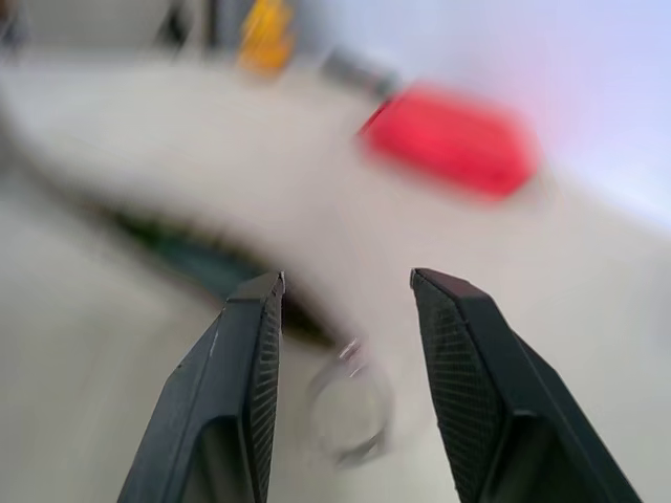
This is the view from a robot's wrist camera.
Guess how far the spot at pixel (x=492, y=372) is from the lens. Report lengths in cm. Roughly 6.2 cm from the viewpoint.
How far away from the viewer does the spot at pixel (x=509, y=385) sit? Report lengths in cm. Somewhere near 6.1 cm.
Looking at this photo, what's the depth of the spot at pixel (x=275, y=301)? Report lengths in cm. The spot at pixel (x=275, y=301) sits about 8.8 cm away.
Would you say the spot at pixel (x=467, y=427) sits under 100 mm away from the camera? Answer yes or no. Yes
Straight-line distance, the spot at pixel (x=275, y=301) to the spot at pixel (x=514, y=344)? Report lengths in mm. About 47 mm, straight-line.
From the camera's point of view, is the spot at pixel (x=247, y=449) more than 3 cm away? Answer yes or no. Yes
